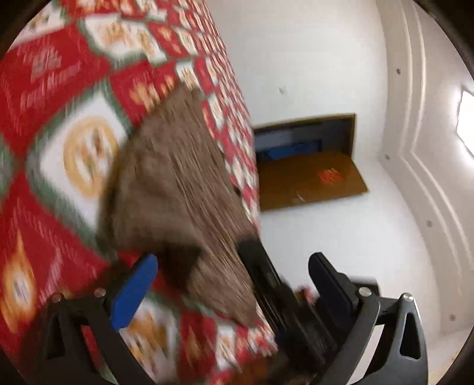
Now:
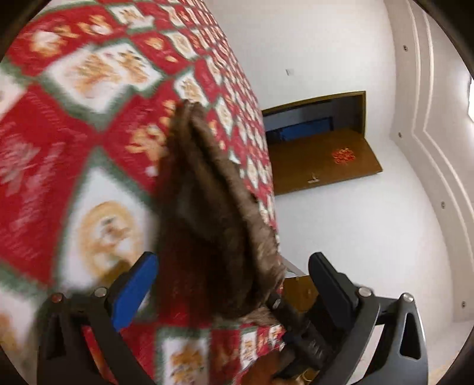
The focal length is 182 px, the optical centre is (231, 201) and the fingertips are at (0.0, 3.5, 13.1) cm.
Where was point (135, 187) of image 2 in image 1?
[125, 124]
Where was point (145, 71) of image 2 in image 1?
[154, 49]
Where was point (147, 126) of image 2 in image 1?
[147, 86]
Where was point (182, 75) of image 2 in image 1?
[183, 63]
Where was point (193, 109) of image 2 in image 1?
[190, 92]
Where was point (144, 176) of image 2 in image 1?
[136, 120]
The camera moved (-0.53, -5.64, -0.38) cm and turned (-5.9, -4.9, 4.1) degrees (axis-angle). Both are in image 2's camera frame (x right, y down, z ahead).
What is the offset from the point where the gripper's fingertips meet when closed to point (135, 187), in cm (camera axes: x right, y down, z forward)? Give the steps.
Same point in image 1: (125, 124)
Lens distortion: too large to triangulate
Depth by eye ≈ 12.0 cm
Right of the camera ≈ -7.1 cm
Down from the camera ≈ -1.0 cm
Offset = (right, down, depth) - fingertips = (-7.1, -1.0, 12.0) - (0.0, 3.5, 13.1) = (-7.1, -4.5, -1.1) cm
Between the fingers? no
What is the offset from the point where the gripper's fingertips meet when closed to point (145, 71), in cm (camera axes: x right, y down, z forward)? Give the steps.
Same point in image 1: (154, 49)
Lens distortion: too large to triangulate
Depth by eye ≈ 14.0 cm
Right of the camera ≈ -9.1 cm
Down from the camera ≈ -13.8 cm
Offset = (right, down, depth) - fingertips = (-9.1, -13.8, 14.0) - (0.0, 3.5, 13.1) = (-9.1, -17.3, 0.9) cm
Between the fingers? no
